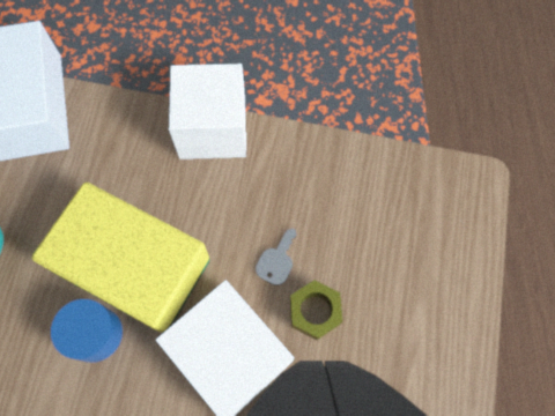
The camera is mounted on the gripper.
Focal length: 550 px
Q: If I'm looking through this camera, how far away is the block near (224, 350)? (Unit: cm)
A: Maybe 33.0 cm.
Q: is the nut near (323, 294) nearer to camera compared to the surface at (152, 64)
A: Yes
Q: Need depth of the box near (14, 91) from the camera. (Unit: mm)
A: Close to 373 mm.
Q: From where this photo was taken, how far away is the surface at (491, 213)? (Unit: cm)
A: 39.4 cm or so.
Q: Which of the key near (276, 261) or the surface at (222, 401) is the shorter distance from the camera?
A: The surface at (222, 401) is closer.
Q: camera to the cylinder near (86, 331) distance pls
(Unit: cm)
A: Somewhere near 33.6 cm.
